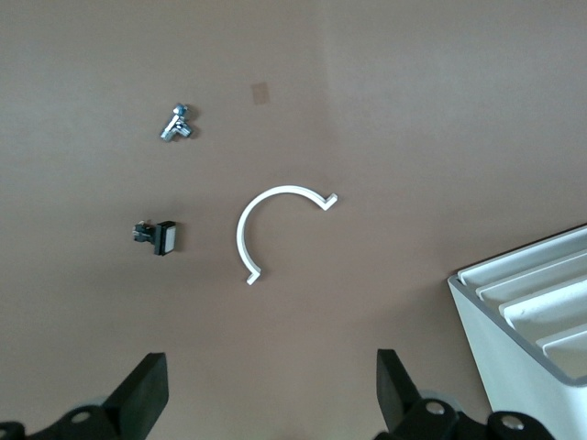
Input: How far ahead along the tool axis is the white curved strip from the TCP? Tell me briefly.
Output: Around 38.8 cm forward.
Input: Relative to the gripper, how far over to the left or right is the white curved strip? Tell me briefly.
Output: 5.4 cm right or so.
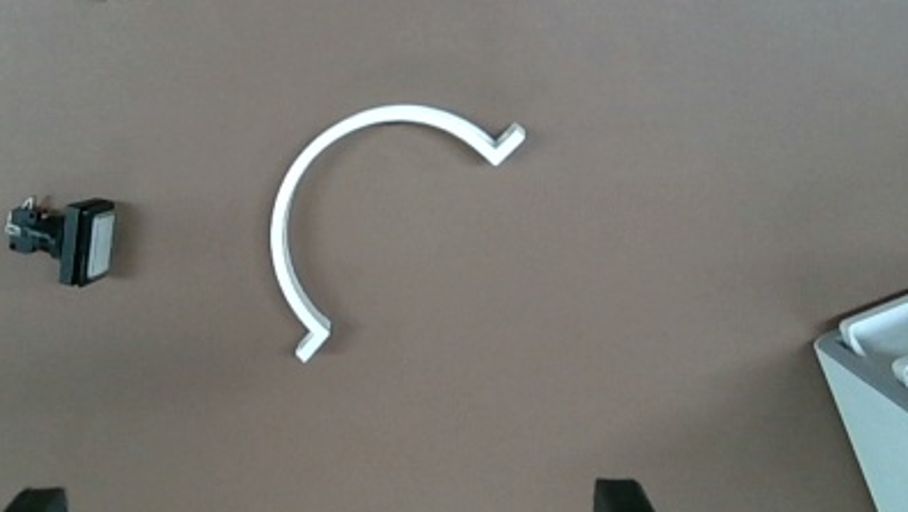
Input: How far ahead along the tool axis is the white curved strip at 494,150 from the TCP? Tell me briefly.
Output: Around 37.8 cm forward.
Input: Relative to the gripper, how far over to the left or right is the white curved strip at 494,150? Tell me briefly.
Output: 7.1 cm right or so.
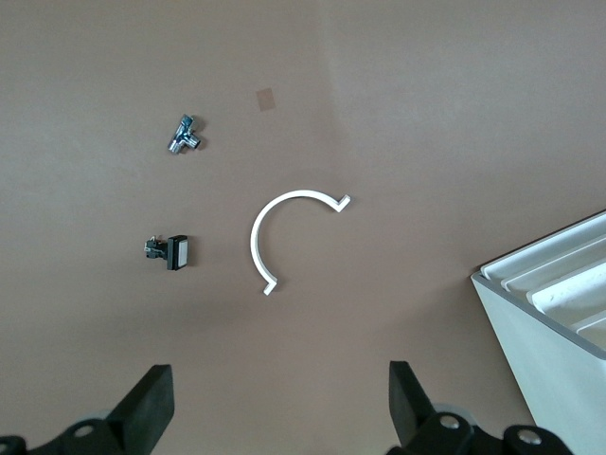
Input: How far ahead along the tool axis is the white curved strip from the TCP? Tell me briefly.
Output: Around 40.7 cm forward.
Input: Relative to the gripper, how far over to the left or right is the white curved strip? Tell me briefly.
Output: 0.3 cm right or so.
